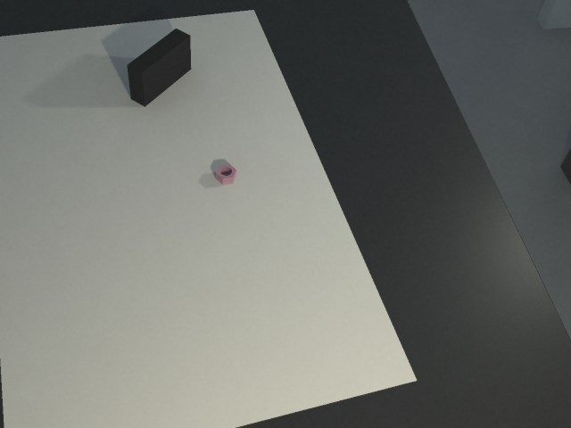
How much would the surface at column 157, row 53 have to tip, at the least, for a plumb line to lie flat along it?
Approximately 89 degrees.

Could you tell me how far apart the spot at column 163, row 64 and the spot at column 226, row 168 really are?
Approximately 14.9 cm.

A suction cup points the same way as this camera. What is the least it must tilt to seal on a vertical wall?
Approximately 51 degrees.

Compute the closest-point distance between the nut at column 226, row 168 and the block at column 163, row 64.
Approximately 12.9 cm.

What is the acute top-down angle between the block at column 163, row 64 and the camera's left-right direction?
Approximately 57 degrees.

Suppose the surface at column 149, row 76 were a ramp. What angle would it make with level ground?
Approximately 90 degrees.

